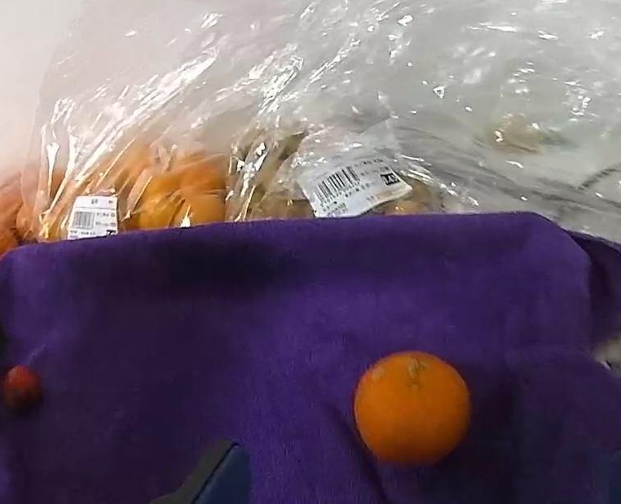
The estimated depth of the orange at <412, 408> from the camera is 16 centimeters.
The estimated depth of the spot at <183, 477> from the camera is 19 centimeters.
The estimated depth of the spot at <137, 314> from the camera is 26 centimeters.
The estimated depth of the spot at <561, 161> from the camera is 26 centimeters.
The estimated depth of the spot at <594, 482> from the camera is 12 centimeters.
